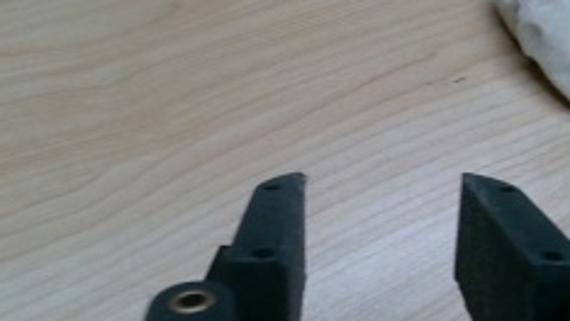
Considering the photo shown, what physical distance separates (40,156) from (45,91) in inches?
1.52

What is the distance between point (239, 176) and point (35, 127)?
85 millimetres

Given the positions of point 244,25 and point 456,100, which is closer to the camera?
point 456,100

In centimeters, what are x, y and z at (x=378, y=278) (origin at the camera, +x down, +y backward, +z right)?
(3.9, -17.0, 3.1)

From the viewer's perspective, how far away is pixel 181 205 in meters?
0.191

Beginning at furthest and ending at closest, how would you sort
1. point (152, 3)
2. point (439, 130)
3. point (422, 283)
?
1. point (152, 3)
2. point (439, 130)
3. point (422, 283)

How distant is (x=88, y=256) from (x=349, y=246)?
0.086 m

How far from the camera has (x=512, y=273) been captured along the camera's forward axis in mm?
76

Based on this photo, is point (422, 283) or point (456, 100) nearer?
point (422, 283)

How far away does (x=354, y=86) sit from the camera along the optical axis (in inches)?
9.21

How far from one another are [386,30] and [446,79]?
44 mm

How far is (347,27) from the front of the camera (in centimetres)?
26.4

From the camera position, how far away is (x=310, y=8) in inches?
10.85

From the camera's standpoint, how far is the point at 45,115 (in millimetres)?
223

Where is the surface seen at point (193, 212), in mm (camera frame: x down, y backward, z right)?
(19, -189, -32)

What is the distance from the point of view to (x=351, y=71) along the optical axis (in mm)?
241

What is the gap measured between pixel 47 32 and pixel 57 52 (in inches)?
0.67

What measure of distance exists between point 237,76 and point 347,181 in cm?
7.5

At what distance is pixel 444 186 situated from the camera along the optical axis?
19.6 cm

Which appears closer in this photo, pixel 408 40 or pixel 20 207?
pixel 20 207

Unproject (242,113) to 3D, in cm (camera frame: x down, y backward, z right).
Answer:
(-1.9, -22.3, -1.7)

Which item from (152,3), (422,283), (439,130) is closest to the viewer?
(422,283)

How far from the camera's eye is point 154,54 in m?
0.250
